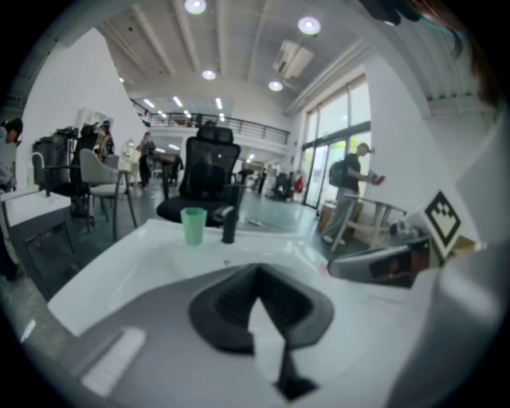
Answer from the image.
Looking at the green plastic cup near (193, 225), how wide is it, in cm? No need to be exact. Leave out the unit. 6
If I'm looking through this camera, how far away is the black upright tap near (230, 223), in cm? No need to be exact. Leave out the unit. 34
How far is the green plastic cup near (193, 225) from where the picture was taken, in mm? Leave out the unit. 289
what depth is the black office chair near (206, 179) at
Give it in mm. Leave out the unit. 989
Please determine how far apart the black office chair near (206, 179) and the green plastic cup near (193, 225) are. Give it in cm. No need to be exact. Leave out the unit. 80
